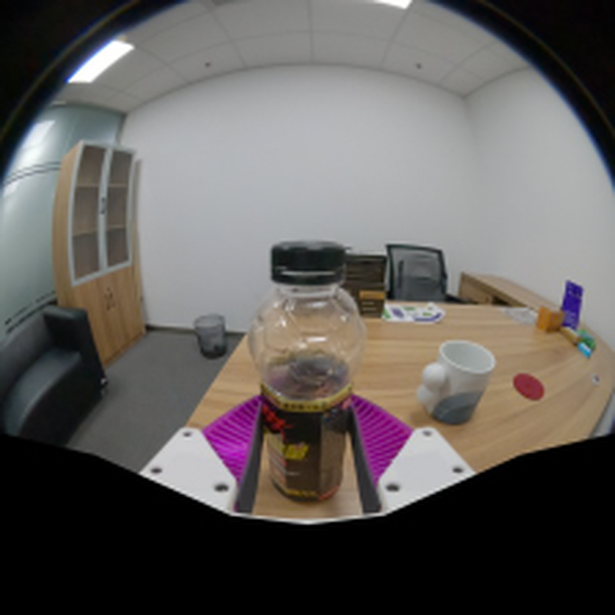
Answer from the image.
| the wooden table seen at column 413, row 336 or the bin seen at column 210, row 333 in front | The wooden table. |
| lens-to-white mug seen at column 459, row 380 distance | 0.239 metres. |
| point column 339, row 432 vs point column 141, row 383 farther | Point column 141, row 383. |
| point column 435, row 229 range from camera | 1.691 metres. |
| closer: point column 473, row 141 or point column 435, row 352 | Point column 435, row 352. |
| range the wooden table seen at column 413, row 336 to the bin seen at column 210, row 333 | 1.551 metres. |
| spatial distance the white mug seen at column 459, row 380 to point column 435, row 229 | 1.827 metres. |
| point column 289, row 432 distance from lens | 0.111 metres. |
